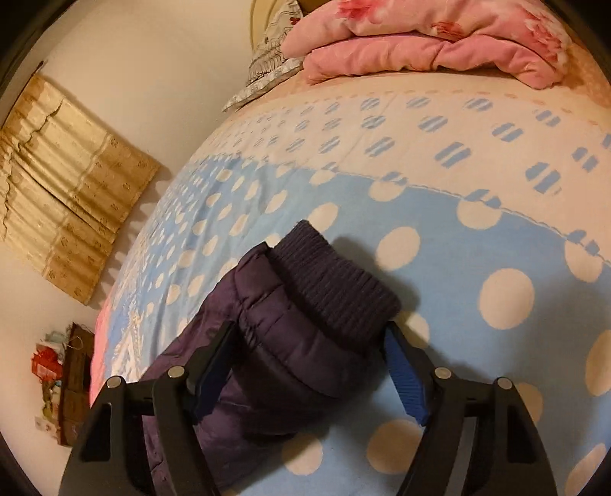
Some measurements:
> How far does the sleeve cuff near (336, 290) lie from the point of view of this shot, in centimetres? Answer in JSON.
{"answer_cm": 11.2}
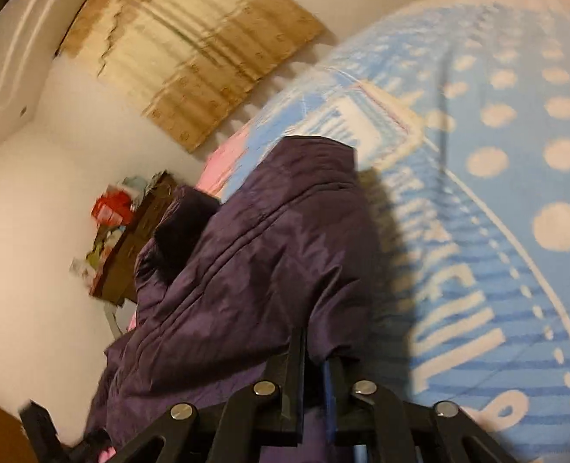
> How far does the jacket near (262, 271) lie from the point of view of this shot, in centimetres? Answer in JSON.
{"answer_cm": 14.0}
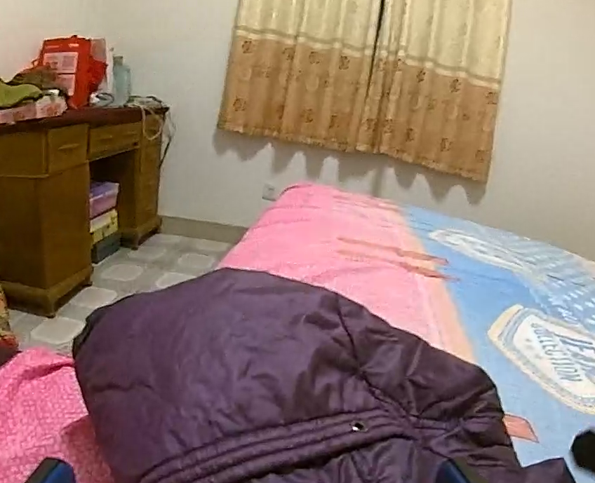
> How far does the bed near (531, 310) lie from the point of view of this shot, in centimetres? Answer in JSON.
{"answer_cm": 80.2}
